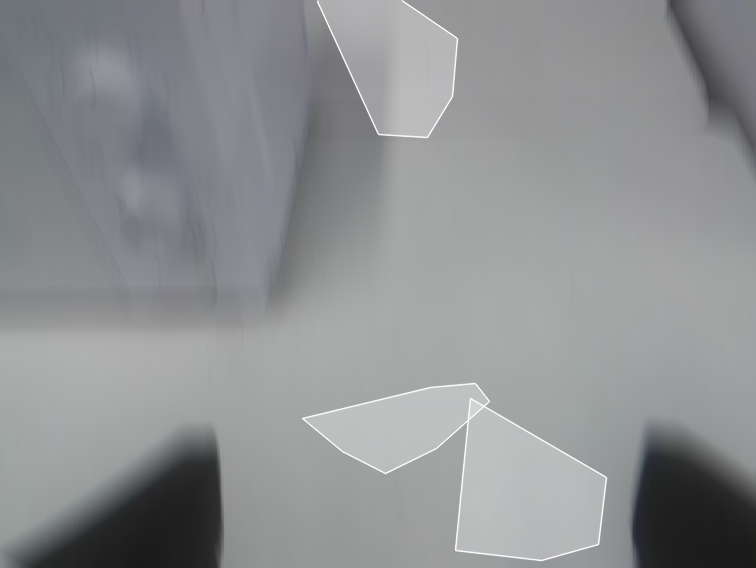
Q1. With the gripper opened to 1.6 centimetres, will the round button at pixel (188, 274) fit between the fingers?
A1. No

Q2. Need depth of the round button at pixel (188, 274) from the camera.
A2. Approx. 46 centimetres

